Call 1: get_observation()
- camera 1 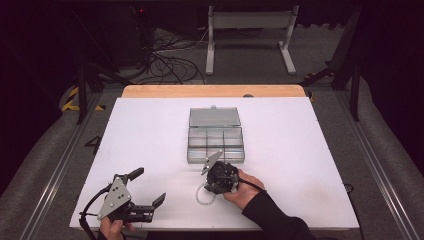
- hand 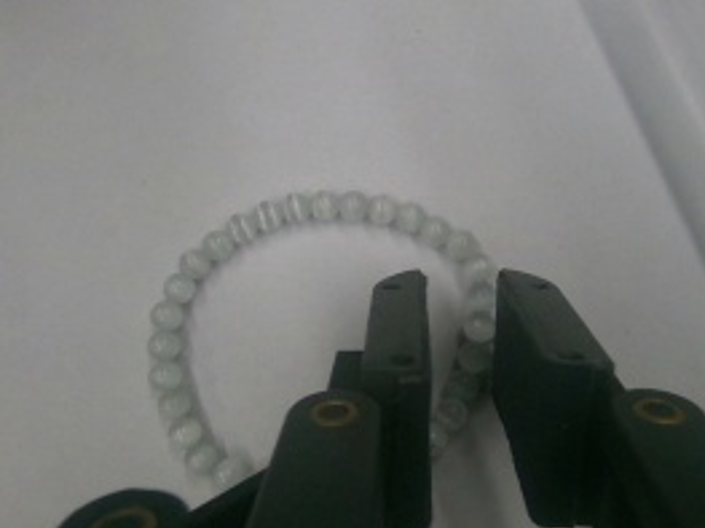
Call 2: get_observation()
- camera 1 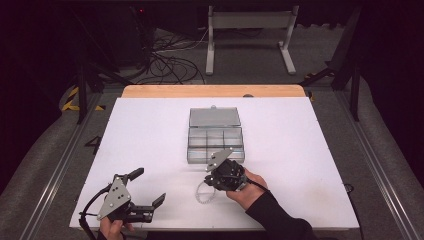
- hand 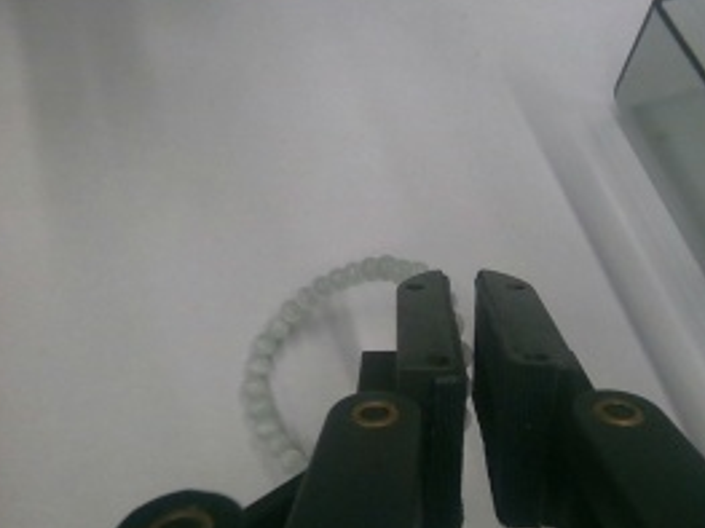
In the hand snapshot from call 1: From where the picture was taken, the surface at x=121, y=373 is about 12 centimetres away.
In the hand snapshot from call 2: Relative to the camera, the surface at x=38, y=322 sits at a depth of 17 centimetres.
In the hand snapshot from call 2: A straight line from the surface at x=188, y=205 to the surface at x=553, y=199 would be 11 centimetres long.
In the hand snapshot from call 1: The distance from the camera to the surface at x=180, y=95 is 13 centimetres.
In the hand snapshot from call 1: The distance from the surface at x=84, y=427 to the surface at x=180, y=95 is 7 centimetres.
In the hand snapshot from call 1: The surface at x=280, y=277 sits 12 centimetres from the camera.
